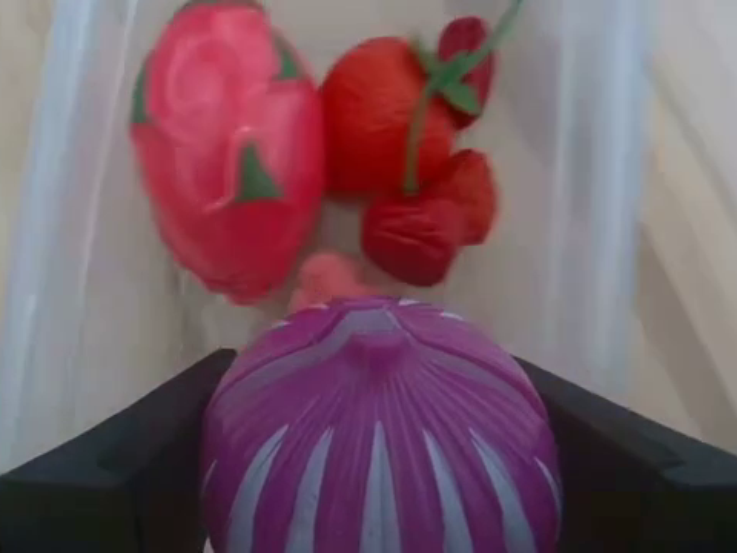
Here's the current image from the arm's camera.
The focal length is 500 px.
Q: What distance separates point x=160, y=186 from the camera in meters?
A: Maybe 0.105 meters.
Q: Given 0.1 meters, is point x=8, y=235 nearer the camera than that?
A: Nope.
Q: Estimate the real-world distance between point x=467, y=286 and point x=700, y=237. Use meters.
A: Best guess: 0.073 meters.
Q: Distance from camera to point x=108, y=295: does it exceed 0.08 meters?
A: Yep.
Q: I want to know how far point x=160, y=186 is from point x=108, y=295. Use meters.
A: About 0.058 meters apart.
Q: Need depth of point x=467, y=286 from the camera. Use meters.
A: About 0.153 meters.
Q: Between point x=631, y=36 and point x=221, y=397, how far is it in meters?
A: About 0.169 meters apart.
